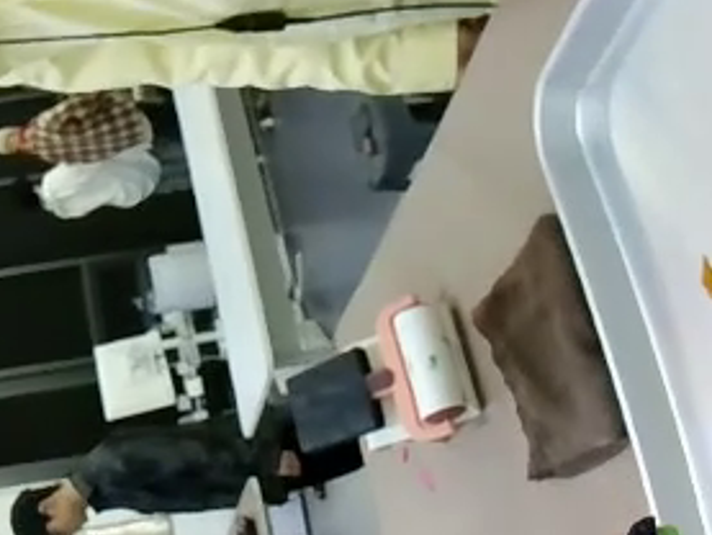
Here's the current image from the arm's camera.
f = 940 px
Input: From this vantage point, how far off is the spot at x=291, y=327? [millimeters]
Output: Roughly 2092 mm.
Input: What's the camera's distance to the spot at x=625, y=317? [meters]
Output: Around 0.57 m.
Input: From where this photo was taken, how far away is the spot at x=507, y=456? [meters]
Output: It's roughly 0.81 m from the lens.
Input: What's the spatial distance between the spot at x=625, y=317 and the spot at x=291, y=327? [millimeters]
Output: Around 1556 mm, point to point.
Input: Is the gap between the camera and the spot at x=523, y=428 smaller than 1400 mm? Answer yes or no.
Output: yes
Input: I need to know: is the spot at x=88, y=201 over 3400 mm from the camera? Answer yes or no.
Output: yes
